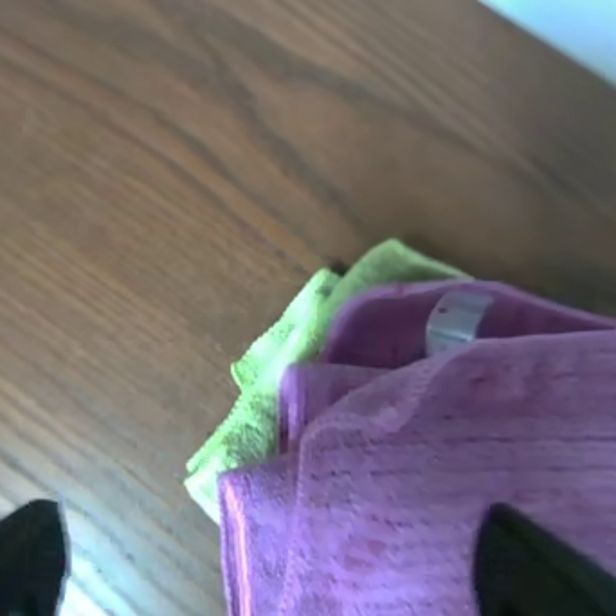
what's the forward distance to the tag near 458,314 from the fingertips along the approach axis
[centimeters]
Roughly 13.2 cm ahead of the tips.
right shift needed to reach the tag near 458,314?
Yes.
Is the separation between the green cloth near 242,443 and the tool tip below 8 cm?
No.
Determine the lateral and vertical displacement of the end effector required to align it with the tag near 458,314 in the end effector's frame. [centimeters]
The alignment correction needed for the tag near 458,314 in the end effector's frame is 7.5 cm right and 2.2 cm down.
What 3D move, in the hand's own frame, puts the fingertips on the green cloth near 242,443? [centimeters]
You'd move 0.7 cm left, 6.1 cm down and 10.3 cm forward.
